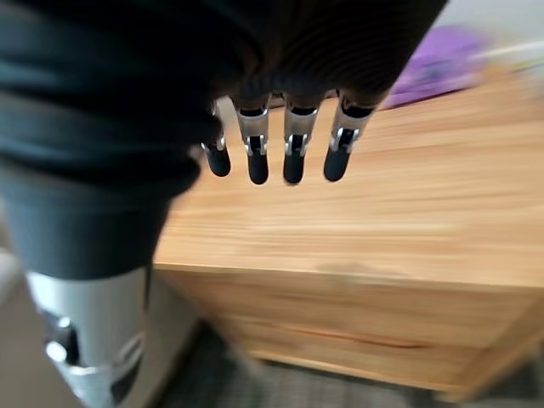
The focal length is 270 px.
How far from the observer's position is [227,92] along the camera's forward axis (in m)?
0.07

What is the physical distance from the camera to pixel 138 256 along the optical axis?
0.230 feet

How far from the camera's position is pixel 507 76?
47.0 cm

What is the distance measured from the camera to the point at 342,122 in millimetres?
146

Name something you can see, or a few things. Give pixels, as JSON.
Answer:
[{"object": "wooden nightstand", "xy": [382, 221]}]

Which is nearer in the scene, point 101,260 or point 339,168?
point 101,260

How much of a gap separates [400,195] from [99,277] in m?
0.39

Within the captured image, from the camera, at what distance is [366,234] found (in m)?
0.35

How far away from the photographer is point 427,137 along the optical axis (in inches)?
17.02

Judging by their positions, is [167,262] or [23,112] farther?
[167,262]

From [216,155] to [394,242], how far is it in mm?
262

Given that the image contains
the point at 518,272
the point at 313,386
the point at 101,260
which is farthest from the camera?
the point at 313,386

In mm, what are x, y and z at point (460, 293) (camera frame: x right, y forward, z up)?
(222, 298, -85)

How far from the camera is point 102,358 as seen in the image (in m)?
0.08

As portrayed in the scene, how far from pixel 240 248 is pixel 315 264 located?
0.12 meters

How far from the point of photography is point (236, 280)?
415mm

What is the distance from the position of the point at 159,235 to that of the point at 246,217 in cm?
36.5

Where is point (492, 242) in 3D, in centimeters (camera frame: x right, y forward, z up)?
(25.8, 29.7, -2.8)
